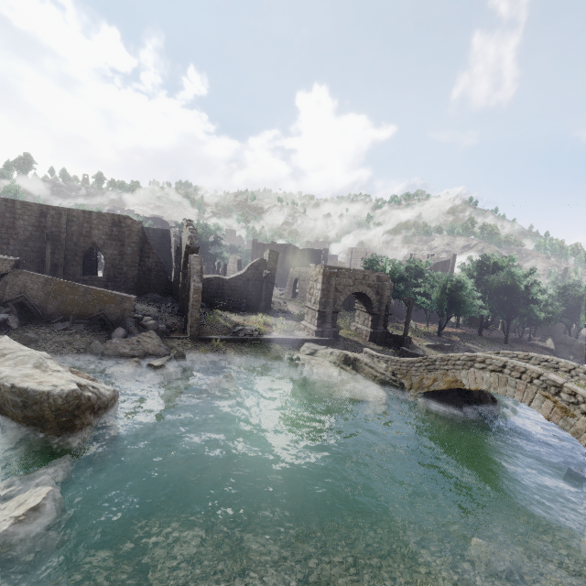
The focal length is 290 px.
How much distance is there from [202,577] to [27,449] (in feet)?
22.8

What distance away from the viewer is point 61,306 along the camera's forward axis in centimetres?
1747

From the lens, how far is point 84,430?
9.61m

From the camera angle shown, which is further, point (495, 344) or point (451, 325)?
point (451, 325)

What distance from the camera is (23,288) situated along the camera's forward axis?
16703mm

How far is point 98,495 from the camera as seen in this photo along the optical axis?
9.13 m

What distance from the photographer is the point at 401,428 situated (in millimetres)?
15945

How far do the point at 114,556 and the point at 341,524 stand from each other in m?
6.45

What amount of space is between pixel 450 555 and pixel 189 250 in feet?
70.2

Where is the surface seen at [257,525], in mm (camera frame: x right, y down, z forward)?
(-1083, 7130, 9000)

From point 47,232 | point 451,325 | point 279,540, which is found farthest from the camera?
point 451,325

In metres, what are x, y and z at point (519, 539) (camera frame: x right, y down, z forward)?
(7.38, 8.04, 9.55)

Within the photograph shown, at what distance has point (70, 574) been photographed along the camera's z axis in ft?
22.6

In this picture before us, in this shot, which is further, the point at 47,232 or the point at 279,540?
the point at 47,232

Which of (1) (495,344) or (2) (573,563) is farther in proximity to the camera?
(1) (495,344)

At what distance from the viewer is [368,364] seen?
771 inches

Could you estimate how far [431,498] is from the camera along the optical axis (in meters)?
11.1

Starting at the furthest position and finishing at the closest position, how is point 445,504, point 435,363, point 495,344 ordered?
point 495,344 → point 435,363 → point 445,504

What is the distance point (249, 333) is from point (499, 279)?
37.4 m

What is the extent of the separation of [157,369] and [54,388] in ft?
21.2

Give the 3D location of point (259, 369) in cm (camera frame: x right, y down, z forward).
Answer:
(-216, 493, 1891)

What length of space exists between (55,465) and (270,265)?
88.3ft

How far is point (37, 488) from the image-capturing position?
736cm
